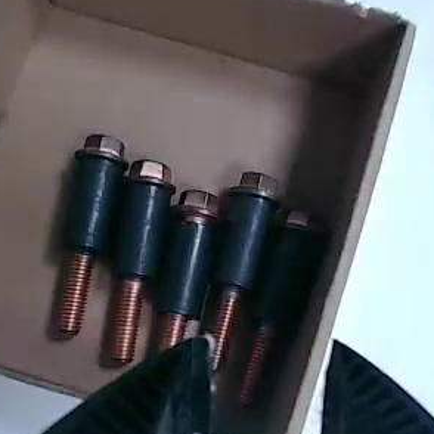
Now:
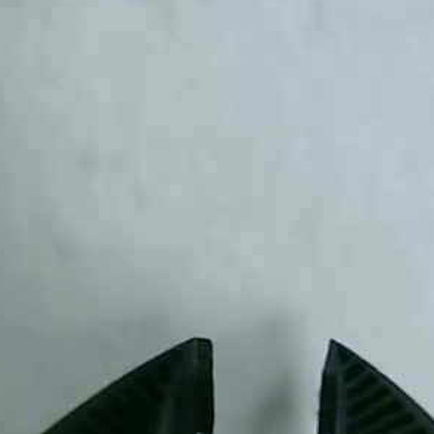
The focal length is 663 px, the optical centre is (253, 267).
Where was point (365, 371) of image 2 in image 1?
on the gripper
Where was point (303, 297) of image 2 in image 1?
out of view
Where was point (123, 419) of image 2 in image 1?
on the gripper
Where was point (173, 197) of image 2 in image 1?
out of view
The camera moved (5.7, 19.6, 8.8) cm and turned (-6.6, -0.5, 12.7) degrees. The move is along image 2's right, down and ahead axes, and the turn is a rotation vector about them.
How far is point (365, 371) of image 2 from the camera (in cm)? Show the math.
Same point in image 1: it moves with the camera, so can't triangulate
Estimated depth ≈ 11.8 cm
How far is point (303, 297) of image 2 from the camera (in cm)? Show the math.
Same point in image 1: out of view, so can't triangulate
Estimated depth ≈ 13.9 cm
